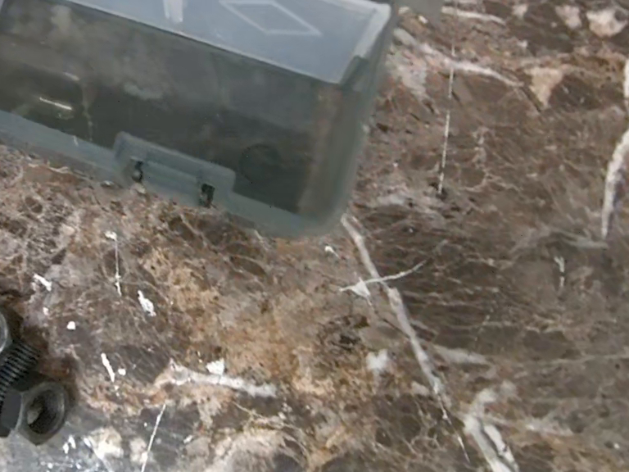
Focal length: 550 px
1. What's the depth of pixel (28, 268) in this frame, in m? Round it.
Close to 0.20 metres.
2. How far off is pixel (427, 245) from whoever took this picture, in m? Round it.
The camera is 0.23 metres from pixel (427, 245).
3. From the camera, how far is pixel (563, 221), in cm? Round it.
Maybe 24 centimetres.
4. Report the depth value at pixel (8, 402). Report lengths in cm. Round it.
It's about 18 centimetres away.
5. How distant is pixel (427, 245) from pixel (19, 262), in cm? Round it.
My estimate is 16 centimetres.
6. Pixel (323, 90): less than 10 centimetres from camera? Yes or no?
No.
